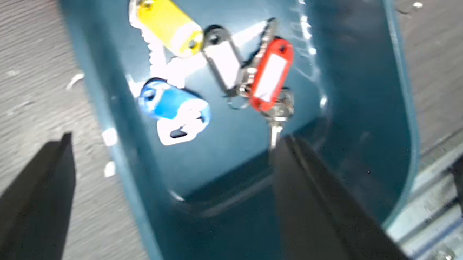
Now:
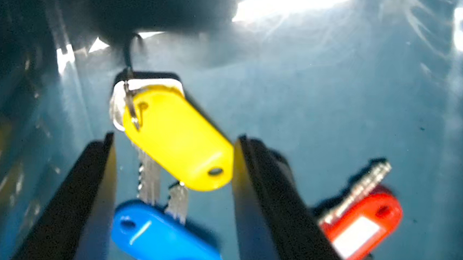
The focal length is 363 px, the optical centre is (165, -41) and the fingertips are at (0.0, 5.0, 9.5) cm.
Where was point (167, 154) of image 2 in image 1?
[164, 32]
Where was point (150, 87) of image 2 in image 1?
out of view
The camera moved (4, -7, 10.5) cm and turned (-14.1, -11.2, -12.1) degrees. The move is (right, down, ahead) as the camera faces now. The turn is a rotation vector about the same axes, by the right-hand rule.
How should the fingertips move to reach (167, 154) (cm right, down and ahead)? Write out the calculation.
Match in image 1: (164, 32)
Lens distortion: small
With the camera's turn undone = (164, 32) rotated by (14.1, 11.2, 12.1) degrees = (229, -52)
Disparity in y = -52 - 154 = -206 px
Pixels from centre = -52 - (-41) = -11 px
Depth = (focal length × move down - pixels from centre × move ahead) / disparity = (363 × (-7) - (-11) × 10.5) / (-206) = (-2541 - (-115.5)) / (-206) = -2425.5 / (-206) = 11.8 cm
Right of the camera ≈ 0.1 cm
Down from the camera ≈ 6.0 cm
Offset = (right, down, depth) - fingertips = (0.1, 6.0, 11.8) - (0.0, 5.0, 9.5) = (0.1, 1.0, 2.3) cm
Would closing now pinch that exact spot? no
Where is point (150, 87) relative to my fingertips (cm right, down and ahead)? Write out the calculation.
Match in image 1: out of view, so can't triangulate
Depth ≈ 11.3 cm
Right of the camera ≈ -0.5 cm
Down from the camera ≈ 3.8 cm
Offset = (right, down, depth) - fingertips = (-0.5, 3.8, 11.3) - (0.0, 5.0, 9.5) = (-0.5, -1.2, 1.8) cm
Would closing now pinch that exact spot? no
